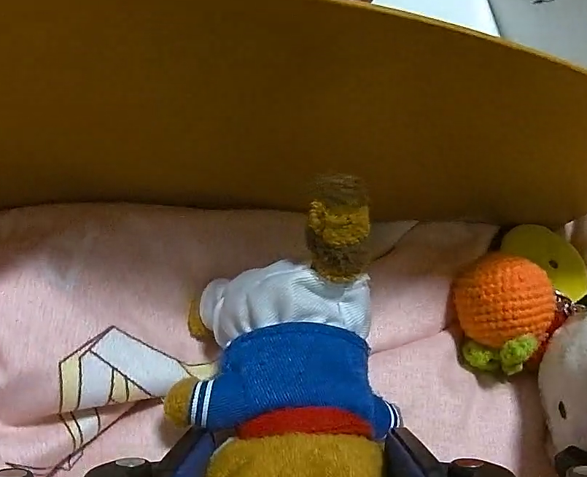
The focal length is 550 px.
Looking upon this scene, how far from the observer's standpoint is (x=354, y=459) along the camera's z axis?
4.89 inches

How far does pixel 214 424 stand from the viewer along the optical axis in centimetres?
13.8

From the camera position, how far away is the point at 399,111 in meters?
0.157

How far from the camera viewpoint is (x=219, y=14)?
11.3 centimetres

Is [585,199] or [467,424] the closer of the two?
[467,424]

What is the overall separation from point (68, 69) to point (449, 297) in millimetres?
175

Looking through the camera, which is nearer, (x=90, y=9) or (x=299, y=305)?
(x=90, y=9)

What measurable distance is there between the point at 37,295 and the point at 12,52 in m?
0.079

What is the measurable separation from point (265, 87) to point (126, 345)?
0.088 meters

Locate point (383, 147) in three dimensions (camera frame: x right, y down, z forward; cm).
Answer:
(2.9, -3.0, 17.7)

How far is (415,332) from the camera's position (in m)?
0.214

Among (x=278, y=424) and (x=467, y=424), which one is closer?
(x=278, y=424)

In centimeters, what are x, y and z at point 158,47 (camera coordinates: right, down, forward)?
(-3.2, -4.6, 12.0)

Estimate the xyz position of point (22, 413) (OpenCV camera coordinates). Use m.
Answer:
(-0.083, 0.051, 0.145)

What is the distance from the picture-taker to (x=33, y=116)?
0.136 metres

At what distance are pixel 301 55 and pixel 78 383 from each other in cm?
11.2

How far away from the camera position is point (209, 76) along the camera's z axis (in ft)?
0.437

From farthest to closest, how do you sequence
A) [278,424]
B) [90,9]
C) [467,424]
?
1. [467,424]
2. [278,424]
3. [90,9]

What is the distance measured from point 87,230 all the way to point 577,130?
17.4 cm

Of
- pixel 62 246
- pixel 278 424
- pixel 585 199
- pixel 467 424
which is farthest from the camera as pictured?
pixel 585 199

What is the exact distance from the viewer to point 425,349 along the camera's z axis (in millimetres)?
211

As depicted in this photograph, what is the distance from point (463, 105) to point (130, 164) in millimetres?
105

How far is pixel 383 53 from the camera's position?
0.131m
